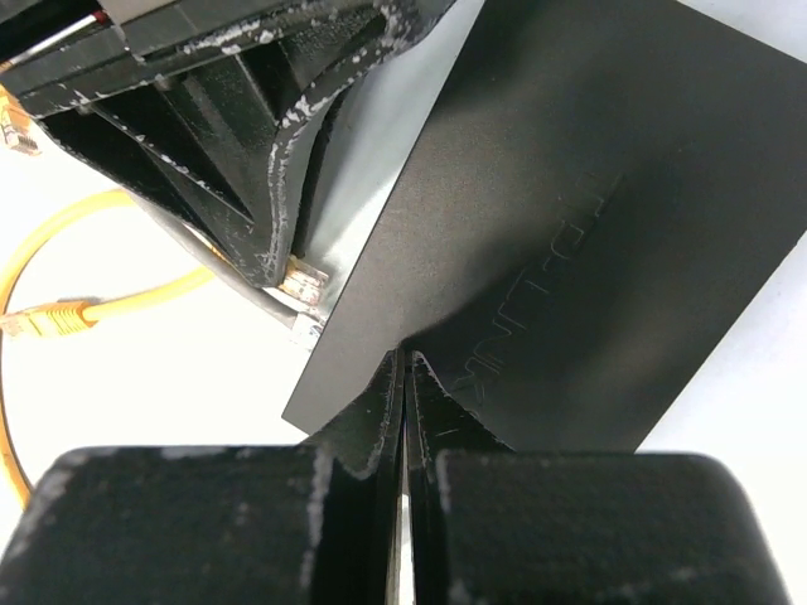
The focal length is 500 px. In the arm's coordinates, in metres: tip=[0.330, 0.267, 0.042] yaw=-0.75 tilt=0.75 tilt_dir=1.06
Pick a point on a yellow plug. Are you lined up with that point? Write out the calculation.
Yellow plug: at (63, 318)
Where the gripper would land if it went straight down: (405, 362)
Error right in the image ≈ -0.143 m
Error up in the image ≈ 0.006 m
Image right, in the arm's axes = (cos(yaw), sin(yaw)) = (cos(-0.75), sin(-0.75)) = (0.732, -0.682)
Image up, in the arm's axes = (-sin(yaw), cos(yaw)) = (0.682, 0.732)
Move = error right × image right + error up × image up = -0.143 × (0.732, -0.682) + 0.006 × (0.682, 0.732) = (-0.101, 0.102) m
New position = tip + move = (0.330, 0.267) + (-0.101, 0.102) = (0.229, 0.369) m
Distance to move = √((-0.101)² + 0.102²) = 0.144 m
Lined up (within 0.02 m)? 0.144 ≥ 0.02, so no
